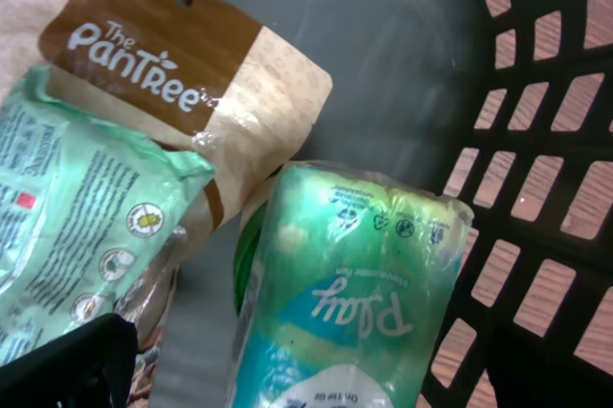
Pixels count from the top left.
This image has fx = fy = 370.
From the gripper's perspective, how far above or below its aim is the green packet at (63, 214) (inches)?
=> Up: 0.4 inches.
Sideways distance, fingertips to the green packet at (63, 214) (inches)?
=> Left: 3.5 inches.
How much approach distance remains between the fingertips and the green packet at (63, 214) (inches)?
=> Around 1.9 inches.
